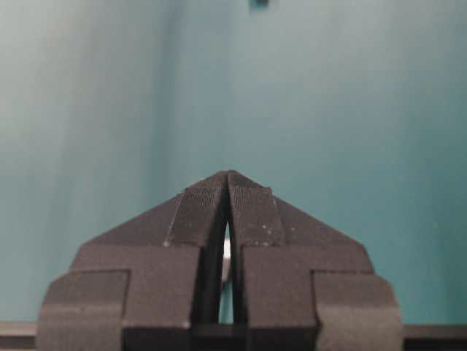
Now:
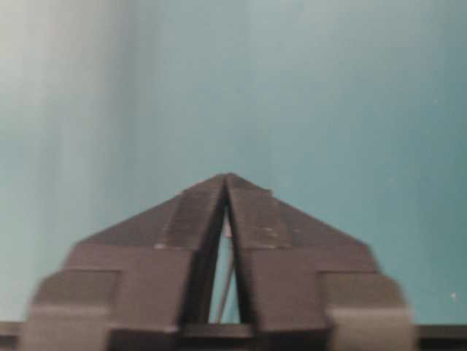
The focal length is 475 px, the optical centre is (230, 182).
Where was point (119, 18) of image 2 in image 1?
[135, 89]
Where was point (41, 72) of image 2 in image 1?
[63, 127]
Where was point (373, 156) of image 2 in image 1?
[343, 222]
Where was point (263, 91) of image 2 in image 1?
[254, 160]
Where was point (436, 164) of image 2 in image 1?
[397, 233]
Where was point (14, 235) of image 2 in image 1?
[21, 266]
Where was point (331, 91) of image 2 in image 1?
[311, 164]
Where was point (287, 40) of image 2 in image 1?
[276, 120]
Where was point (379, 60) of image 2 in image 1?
[352, 143]
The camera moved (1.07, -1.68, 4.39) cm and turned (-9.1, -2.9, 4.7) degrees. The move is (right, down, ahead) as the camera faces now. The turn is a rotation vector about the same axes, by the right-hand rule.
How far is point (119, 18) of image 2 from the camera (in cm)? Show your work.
In image 1: (135, 89)
Lens distortion: small
With the camera's turn undone = (135, 89) rotated by (9.1, 2.9, -4.7) degrees = (146, 16)
Disparity in x = 146 − 119 = 27 px
Pixels from centre = 146 − 230 = -84 px
Depth = (focal length × move right − pixels from centre × move ahead) ÷ disparity = (475 × 1.07 − (-84) × 4.39) ÷ 27 = (508.25 − (-368.76)) ÷ 27 = 877.01 ÷ 27 = 32.5 cm
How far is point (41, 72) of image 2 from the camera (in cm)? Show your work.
In image 1: (63, 127)
Lens distortion: small
With the camera's turn undone = (63, 127) rotated by (9.1, 2.9, -4.7) degrees = (78, 63)
Disparity in x = 78 − 41 = 37 px
Pixels from centre = 78 − 230 = -152 px
Depth = (focal length × move right − pixels from centre × move ahead) ÷ disparity = (475 × 1.07 − (-152) × 4.39) ÷ 37 = (508.25 − (-667.28)) ÷ 37 = 1175.53 ÷ 37 = 31.8 cm
